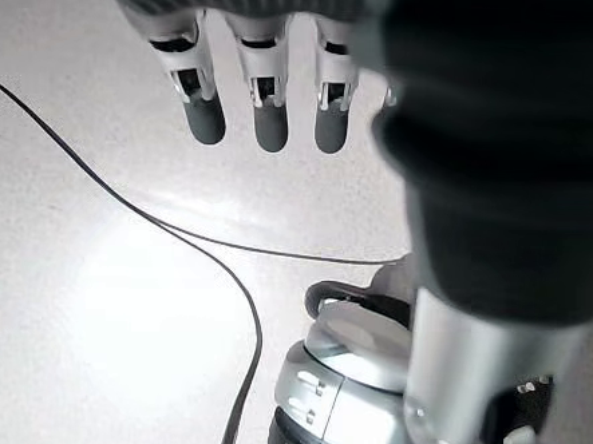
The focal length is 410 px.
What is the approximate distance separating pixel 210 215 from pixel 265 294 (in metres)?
0.147

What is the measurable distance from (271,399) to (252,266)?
196 mm

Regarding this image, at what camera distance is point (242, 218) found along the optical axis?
61.8 centimetres

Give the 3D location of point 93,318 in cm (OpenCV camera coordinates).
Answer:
(-32.1, 15.3, 63.6)

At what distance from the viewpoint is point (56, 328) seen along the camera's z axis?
64.6 centimetres

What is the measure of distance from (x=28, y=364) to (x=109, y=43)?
529mm

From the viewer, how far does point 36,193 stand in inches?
26.30

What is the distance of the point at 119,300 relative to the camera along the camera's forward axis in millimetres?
631

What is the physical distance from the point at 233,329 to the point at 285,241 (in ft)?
0.506

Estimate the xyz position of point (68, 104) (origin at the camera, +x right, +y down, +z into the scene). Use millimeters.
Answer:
(-362, -184, 673)

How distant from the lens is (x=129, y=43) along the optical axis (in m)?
0.664

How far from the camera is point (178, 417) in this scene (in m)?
0.599

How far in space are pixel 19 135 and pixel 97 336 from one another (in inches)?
13.75

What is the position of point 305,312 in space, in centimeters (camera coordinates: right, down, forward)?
(1.4, 13.3, 59.1)

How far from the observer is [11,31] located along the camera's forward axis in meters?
0.701

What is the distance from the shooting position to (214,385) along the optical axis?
1.951ft

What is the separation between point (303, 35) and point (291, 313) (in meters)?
0.409

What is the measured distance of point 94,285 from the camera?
2.099ft
